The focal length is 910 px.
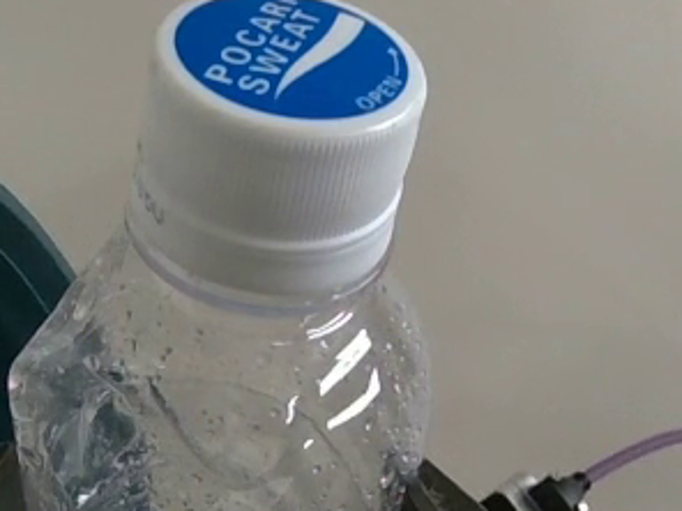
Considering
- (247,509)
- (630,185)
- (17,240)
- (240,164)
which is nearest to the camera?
(240,164)

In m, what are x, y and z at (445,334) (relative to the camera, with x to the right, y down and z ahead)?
(0.066, 0.052, 0.587)

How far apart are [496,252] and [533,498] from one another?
7.34 inches

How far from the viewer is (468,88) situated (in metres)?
0.56

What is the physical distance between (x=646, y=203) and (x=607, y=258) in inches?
1.52

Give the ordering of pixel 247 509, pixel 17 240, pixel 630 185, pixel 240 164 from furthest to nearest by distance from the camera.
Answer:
1. pixel 630 185
2. pixel 17 240
3. pixel 247 509
4. pixel 240 164

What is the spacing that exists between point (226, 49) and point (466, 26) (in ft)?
1.59

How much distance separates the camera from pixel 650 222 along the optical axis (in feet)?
1.85

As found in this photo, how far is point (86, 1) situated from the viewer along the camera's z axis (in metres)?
0.57

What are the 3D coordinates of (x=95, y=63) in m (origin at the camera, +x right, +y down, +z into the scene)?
(-0.156, -0.121, 0.577)

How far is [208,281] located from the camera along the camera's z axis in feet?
0.33

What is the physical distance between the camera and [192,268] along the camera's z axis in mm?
99

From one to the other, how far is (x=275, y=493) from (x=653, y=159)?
49.4cm

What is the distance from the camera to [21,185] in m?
0.59

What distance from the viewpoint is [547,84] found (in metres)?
0.56

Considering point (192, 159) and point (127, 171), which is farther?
point (127, 171)

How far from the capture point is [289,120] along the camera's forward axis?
3.42 inches

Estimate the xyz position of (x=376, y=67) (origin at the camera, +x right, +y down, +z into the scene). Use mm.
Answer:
(3, -19, 95)

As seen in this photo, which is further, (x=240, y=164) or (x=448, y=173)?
(x=448, y=173)

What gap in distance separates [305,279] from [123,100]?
1.672 ft

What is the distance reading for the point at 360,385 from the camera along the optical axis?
11.6cm
